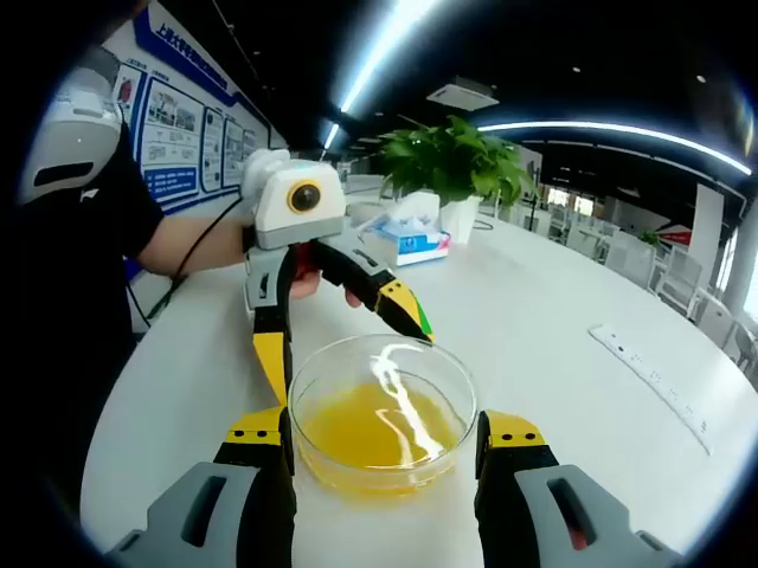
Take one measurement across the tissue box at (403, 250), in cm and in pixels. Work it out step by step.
Real size ≈ 5.9 cm
Edge pixels: (402, 265), (406, 230)
Size in the image = sqrt((406 - 402)^2 + (265 - 230)^2) = 35 px
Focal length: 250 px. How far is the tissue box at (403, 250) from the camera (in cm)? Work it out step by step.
Distance from the camera = focal length * real size / size in the image = 250 * 5.9 / 35 = 42.1 cm
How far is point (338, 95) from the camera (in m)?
3.689
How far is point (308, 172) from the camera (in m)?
0.157
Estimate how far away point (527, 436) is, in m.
0.074
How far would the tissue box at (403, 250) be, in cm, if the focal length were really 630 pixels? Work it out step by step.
Distance from the camera = focal length * real size / size in the image = 630 * 5.9 / 35 = 106.2 cm
